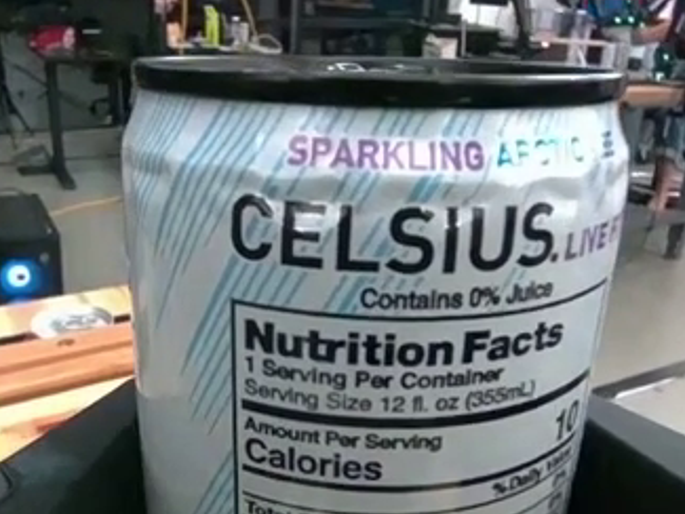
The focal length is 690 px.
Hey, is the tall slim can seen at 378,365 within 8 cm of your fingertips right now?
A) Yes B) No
A)

